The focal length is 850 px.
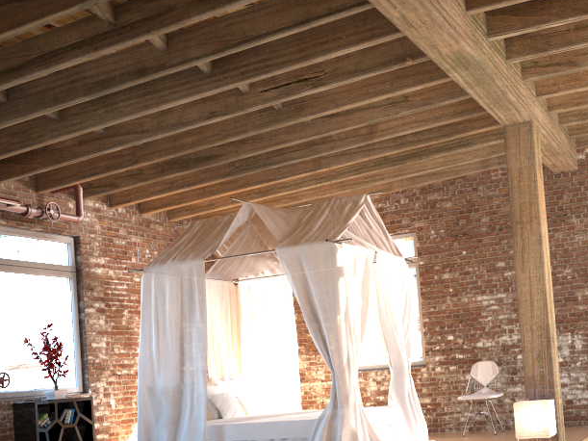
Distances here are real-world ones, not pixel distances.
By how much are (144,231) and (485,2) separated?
20.2ft

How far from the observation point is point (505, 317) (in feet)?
34.4

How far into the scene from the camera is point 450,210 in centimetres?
1104

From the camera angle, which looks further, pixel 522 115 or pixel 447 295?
pixel 447 295

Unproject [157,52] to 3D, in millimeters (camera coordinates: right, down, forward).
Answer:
(-1026, -1249, 6743)

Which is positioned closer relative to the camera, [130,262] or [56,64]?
[56,64]

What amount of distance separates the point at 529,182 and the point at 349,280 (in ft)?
6.33

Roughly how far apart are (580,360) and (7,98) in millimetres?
6922

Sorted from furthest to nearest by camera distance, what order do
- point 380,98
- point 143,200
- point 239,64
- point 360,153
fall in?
point 143,200 > point 360,153 > point 380,98 > point 239,64

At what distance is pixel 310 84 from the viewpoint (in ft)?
24.4

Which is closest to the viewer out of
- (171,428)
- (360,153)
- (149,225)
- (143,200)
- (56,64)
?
(56,64)

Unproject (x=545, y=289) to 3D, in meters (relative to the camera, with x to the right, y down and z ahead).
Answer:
(2.34, 0.63, 7.75)

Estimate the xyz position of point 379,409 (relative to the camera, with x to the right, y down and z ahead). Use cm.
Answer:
(88, 194, 857)

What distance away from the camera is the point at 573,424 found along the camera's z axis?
9919mm

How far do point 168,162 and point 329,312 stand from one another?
9.23 feet

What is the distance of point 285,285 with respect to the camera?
33.1ft

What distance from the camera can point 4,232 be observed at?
9168mm

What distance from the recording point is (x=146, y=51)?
6.79 meters

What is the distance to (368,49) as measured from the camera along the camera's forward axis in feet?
23.7

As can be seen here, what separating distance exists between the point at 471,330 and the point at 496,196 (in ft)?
5.69

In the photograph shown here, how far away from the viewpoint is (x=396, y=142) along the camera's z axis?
31.3ft

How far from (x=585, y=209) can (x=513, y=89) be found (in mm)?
3436
